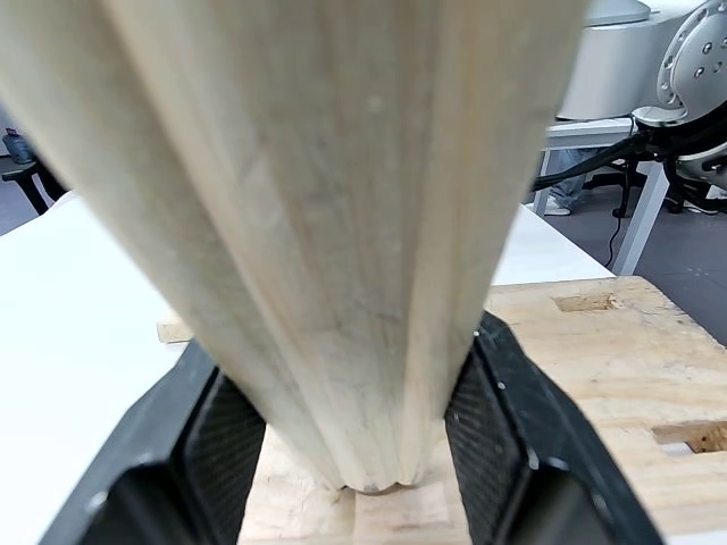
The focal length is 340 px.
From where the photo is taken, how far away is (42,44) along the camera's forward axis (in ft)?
0.22

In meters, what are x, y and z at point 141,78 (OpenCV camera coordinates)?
(-0.041, -0.040, 0.065)

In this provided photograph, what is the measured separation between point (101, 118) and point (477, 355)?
89 mm

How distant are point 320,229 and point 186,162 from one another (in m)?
0.03

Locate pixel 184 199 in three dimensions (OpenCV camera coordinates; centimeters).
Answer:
(-3.6, -1.9, 7.1)

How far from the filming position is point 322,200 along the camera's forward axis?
6.8 cm

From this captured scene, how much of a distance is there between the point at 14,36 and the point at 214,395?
0.08 metres

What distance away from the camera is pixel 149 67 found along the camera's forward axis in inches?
2.52

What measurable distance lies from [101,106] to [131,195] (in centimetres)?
1.8

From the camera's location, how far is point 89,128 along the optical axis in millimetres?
72

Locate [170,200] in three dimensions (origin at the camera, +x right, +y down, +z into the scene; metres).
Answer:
(-0.039, -0.018, 0.071)

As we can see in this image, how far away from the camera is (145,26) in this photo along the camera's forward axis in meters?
0.06

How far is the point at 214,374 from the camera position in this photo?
6.9 centimetres

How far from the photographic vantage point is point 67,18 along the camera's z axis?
63 millimetres

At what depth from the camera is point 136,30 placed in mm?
62

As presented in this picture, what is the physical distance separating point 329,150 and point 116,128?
0.142 ft

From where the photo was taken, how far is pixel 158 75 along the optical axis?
6.5 centimetres
